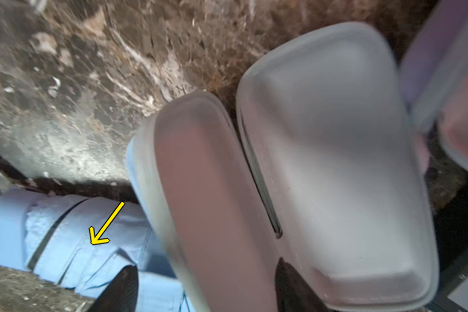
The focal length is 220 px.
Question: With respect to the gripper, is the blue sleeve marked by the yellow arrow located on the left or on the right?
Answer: left

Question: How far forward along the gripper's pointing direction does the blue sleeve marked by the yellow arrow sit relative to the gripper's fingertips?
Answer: approx. 3.8 centimetres

